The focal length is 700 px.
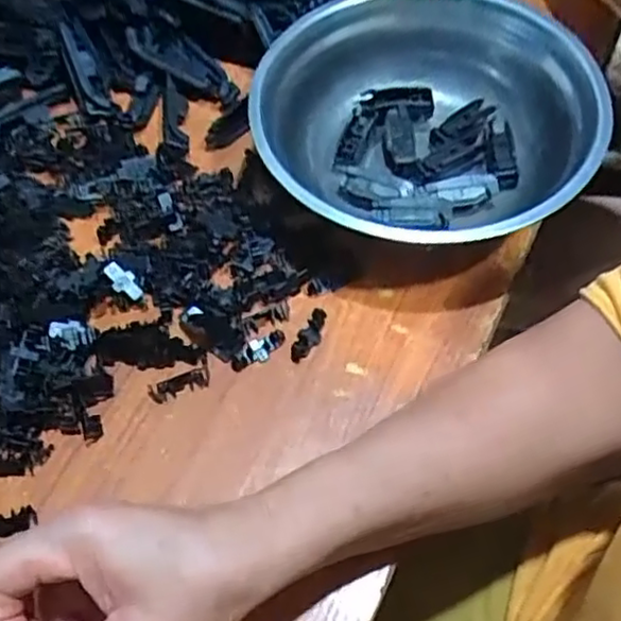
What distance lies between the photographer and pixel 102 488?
14.40 inches

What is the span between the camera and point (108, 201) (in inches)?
18.23

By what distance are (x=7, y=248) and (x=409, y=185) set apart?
0.836 ft

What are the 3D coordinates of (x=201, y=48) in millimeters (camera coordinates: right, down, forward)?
(-79, -184, 526)

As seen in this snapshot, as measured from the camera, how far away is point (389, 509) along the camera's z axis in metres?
0.303

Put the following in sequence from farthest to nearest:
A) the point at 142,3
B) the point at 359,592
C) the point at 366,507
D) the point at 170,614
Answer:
the point at 142,3, the point at 359,592, the point at 366,507, the point at 170,614

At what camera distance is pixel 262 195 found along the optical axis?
47.0cm

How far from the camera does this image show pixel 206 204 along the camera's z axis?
0.454 meters

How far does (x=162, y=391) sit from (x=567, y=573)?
0.262 metres

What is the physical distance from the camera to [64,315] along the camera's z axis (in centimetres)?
40.8

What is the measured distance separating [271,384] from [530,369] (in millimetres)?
142

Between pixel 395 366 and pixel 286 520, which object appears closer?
pixel 286 520

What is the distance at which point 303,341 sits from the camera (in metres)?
0.409

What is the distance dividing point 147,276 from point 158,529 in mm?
187

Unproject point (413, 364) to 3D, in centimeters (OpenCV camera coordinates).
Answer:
(5.8, 3.3, 40.5)

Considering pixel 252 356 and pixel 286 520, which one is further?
pixel 252 356

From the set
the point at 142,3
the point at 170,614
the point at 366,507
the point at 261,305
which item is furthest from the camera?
the point at 142,3

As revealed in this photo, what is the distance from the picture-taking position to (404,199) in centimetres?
45.3

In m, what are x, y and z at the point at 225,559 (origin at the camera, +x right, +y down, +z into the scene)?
(-0.034, 0.101, 0.272)

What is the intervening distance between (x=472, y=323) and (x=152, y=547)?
234mm

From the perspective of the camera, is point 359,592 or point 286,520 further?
point 359,592

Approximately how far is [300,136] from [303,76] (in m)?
0.039

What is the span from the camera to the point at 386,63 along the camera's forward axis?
50.7 centimetres
